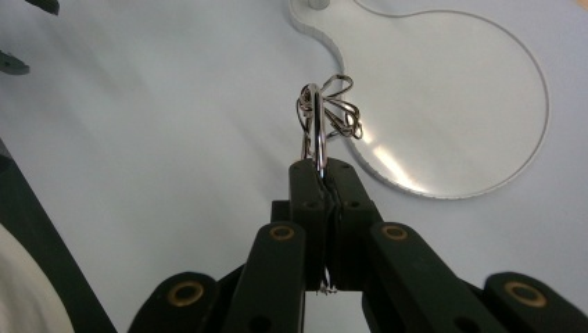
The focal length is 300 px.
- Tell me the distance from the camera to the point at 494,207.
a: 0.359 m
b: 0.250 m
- b
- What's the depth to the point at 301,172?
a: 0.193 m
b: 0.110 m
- b
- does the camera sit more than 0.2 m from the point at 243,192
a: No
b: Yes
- b
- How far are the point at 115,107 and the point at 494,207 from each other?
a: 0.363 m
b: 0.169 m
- a
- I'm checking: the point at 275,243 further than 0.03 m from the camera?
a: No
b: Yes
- b
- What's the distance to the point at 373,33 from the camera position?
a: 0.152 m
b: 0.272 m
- b
